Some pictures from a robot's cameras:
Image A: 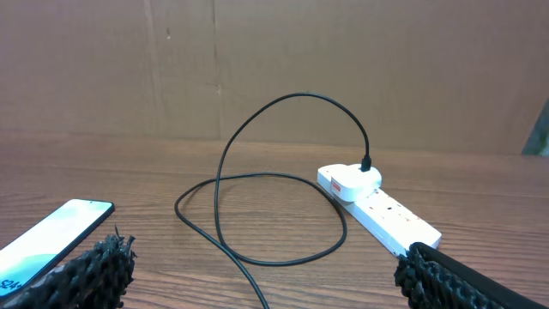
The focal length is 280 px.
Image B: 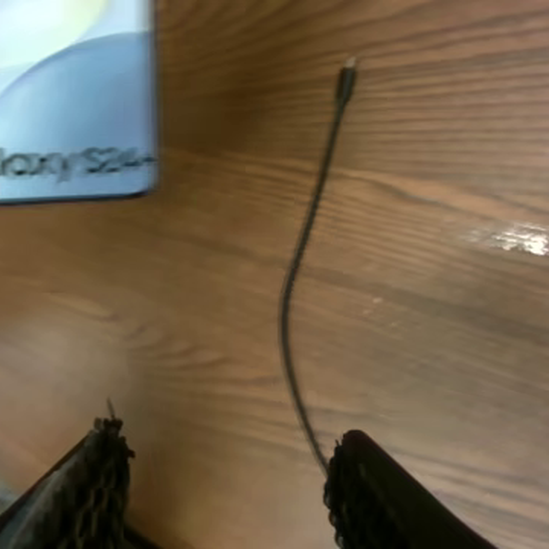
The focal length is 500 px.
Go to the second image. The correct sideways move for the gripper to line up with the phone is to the left.
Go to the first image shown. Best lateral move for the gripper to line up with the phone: left.
